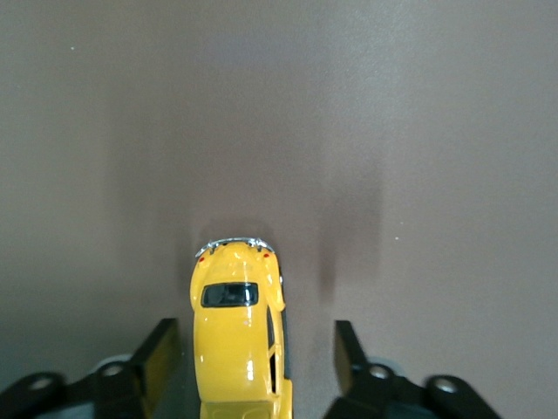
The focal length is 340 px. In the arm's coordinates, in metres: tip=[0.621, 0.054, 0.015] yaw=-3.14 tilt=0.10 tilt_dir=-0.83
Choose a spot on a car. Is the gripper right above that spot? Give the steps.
Car: at (237, 336)
Spot straight below the gripper: (258, 333)
Gap right in the image ≈ -0.008 m
Gap up in the image ≈ 0.004 m
Image right, in the arm's axes = (cos(yaw), sin(yaw)) = (cos(-3.14), sin(-3.14)) = (-1.000, -0.002)
Image up, in the arm's axes = (-sin(yaw), cos(yaw)) = (0.002, -1.000)
Move = gap right * image right + gap up * image up = -0.008 * (-1.000, -0.002) + 0.004 * (0.002, -1.000) = (0.008, -0.004) m
New position = tip + move = (0.621, 0.054) + (0.008, -0.004) = (0.629, 0.050) m
Distance to move = sqrt(0.008^2 + (-0.004)^2) = 0.009 m
Lined up (within 0.02 m)? 0.009 < 0.02, so yes
